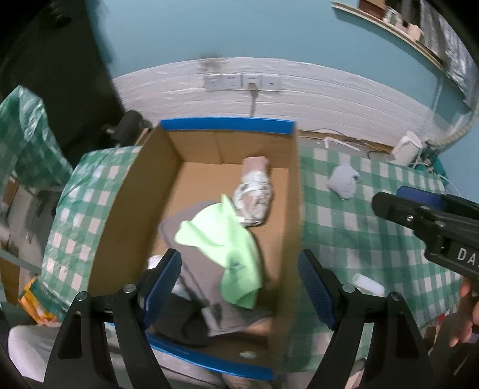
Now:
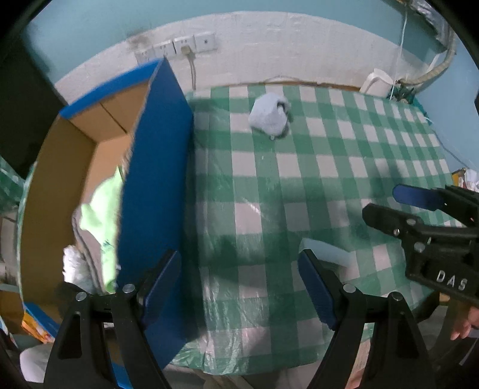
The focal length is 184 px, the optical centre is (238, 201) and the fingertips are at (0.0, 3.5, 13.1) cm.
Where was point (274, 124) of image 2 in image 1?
[348, 191]
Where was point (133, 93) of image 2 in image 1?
[254, 137]
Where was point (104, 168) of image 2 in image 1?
[201, 191]
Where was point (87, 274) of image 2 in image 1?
[183, 286]
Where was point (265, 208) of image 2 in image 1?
[336, 250]
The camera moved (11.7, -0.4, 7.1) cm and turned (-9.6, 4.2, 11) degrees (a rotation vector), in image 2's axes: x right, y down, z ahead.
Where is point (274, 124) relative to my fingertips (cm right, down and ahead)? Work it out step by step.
Match in image 1: (348, 191)
Lens distortion: too large to triangulate
Depth by eye ≈ 21.8 cm
Right of the camera ≈ 4.6 cm
Down from the camera ≈ -10.0 cm
Offset = (right, down, depth) - fingertips = (4.6, -10.0, 21.8) - (0.0, 3.5, 13.1) = (4.6, -13.5, 8.7) cm
If I closed now, would that point be between the fingertips? no
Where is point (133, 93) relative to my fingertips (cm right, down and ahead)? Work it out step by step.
Match in image 1: (254, 137)
Lens distortion: too large to triangulate
Depth by eye ≈ 18.2 cm
Right of the camera ≈ -13.7 cm
Down from the camera ≈ -14.2 cm
Offset = (right, down, depth) - fingertips = (-13.7, -14.2, 18.2) - (0.0, 3.5, 13.1) = (-13.7, -17.7, 5.1) cm
If I closed now, would that point be between the fingertips? no
